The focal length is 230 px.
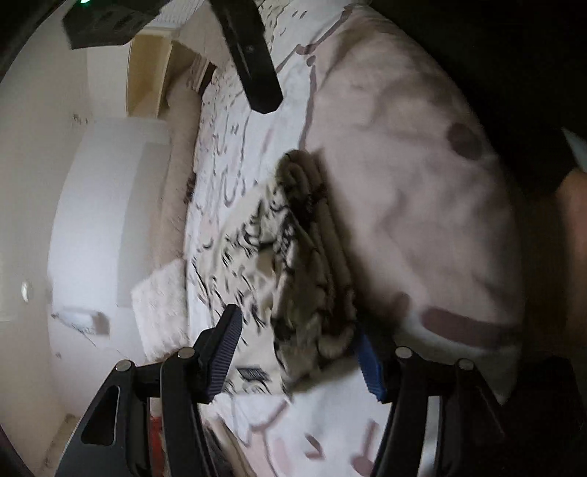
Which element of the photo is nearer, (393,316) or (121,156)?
(393,316)

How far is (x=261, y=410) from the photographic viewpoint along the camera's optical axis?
179 millimetres

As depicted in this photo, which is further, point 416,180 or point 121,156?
point 121,156

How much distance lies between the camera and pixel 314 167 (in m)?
0.14

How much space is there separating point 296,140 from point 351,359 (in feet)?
0.53

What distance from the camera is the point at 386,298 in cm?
9.2

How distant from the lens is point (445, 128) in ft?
0.22

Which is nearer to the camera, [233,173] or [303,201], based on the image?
[303,201]

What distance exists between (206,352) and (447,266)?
0.316ft

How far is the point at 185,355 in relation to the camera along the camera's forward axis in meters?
0.07

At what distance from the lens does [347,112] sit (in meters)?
0.12

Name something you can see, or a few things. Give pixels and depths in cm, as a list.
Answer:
- garment (312, 286): 10.5 cm

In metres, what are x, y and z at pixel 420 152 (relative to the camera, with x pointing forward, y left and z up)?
(0.078, -0.056, 0.042)

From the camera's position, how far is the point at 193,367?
6.9 centimetres

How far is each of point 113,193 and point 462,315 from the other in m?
1.69

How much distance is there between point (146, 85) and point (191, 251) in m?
1.68

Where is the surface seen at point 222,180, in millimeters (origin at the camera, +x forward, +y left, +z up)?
(413, 134, 138)

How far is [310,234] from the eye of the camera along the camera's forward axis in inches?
4.80
